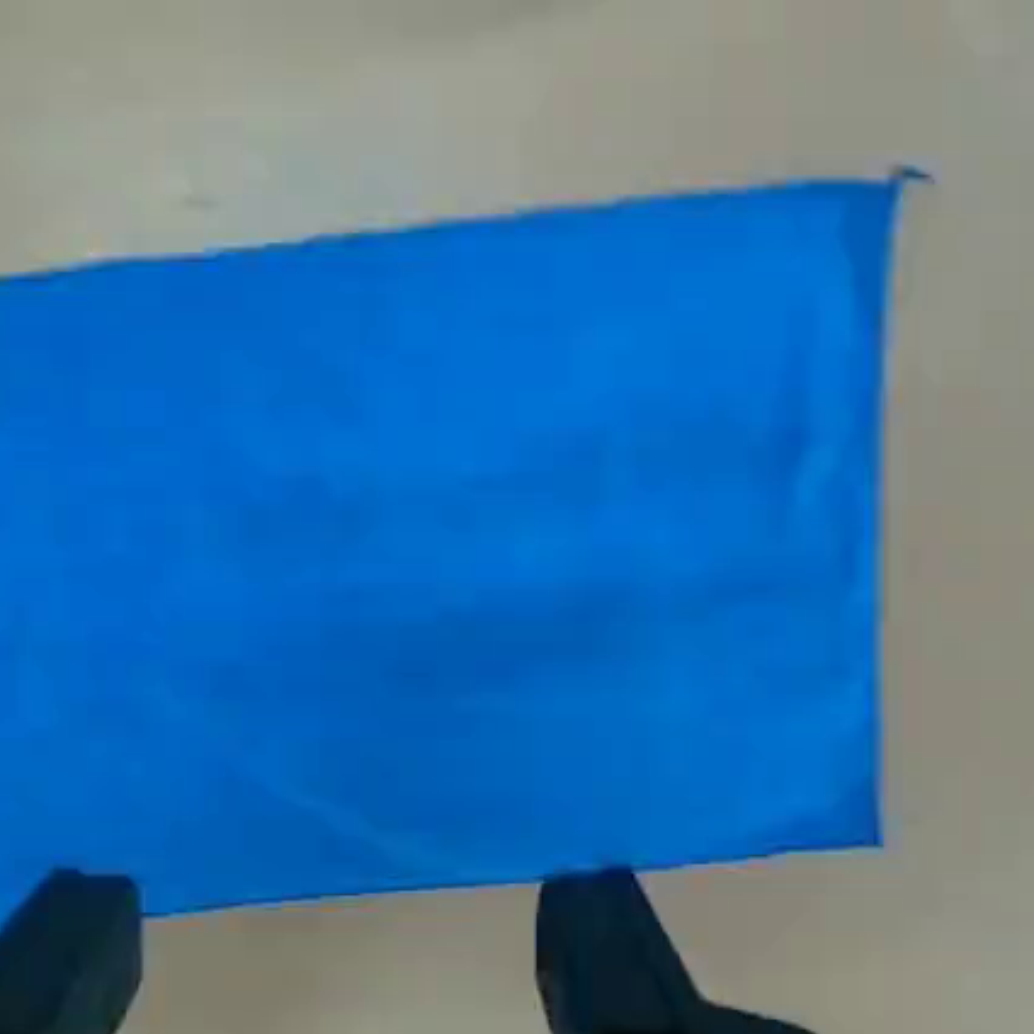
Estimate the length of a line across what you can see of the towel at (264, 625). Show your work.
True size ≈ 33.7 cm
Opposite edges: (217, 255), (299, 898)
Size in pixels = √((299 - 217)² + (898 - 255)²) = 648 px
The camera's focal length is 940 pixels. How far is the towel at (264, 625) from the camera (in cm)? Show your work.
Depth = focal length · true size / size in pixels = 940 · 33.7 / 648 = 48.9 cm
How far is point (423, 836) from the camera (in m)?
0.511
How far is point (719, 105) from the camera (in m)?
0.418
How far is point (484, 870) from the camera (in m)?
0.518
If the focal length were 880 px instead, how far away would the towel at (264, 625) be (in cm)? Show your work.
Depth = focal length · true size / size in pixels = 880 · 33.7 / 648 = 45.8 cm
